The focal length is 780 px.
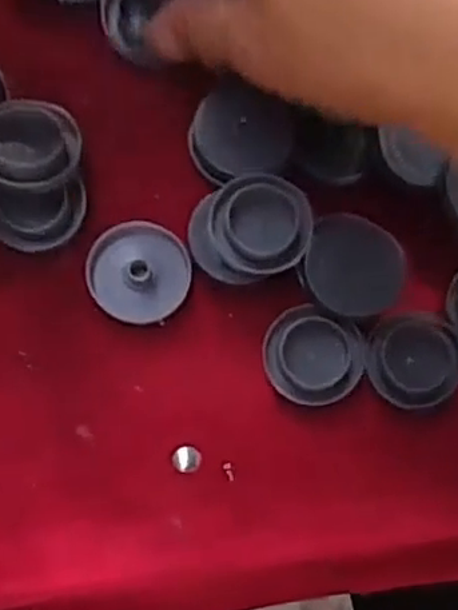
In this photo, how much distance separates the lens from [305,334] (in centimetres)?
26.2

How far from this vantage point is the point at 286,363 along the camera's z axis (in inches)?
10.23

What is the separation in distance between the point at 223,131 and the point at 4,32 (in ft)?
0.290

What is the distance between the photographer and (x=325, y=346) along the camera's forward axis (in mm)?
261

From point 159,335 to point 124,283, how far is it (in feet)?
0.067

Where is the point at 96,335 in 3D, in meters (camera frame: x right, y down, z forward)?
(-0.044, 0.011, 0.265)

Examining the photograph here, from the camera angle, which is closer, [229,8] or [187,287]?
[229,8]

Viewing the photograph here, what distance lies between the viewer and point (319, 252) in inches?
10.55

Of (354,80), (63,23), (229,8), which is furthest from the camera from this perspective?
(63,23)

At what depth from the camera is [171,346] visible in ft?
0.875

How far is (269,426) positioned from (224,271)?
5.4 cm

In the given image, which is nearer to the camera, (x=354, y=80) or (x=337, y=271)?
(x=354, y=80)

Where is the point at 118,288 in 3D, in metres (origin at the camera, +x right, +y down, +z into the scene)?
(-0.036, -0.005, 0.265)

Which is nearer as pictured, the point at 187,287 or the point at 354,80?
the point at 354,80

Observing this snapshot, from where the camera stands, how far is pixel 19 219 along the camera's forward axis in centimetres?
26.7

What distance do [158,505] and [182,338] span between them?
0.057 metres

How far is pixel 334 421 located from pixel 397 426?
0.071 ft

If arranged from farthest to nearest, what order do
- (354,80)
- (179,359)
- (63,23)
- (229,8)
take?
(63,23) → (179,359) → (229,8) → (354,80)

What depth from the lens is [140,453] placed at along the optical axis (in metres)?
0.256

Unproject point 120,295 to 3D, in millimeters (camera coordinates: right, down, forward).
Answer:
(-35, -2, 265)

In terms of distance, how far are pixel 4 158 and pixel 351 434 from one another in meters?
0.145

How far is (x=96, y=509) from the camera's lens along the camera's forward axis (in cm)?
24.9

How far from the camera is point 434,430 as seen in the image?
26.1 centimetres
